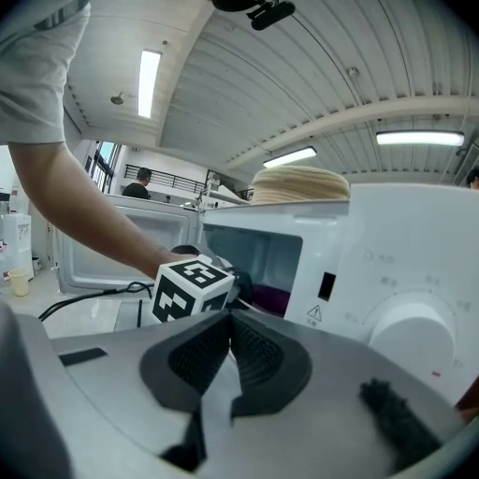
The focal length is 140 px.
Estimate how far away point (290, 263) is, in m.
0.402
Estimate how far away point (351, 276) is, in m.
0.061
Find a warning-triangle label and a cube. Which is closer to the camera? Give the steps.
Warning-triangle label: pixel (315, 313), depth ≈ 9.6 cm
Cube: pixel (190, 286), depth ≈ 11.7 cm
Depths: 9.6 < 11.7
Closer: warning-triangle label
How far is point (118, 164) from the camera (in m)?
4.241
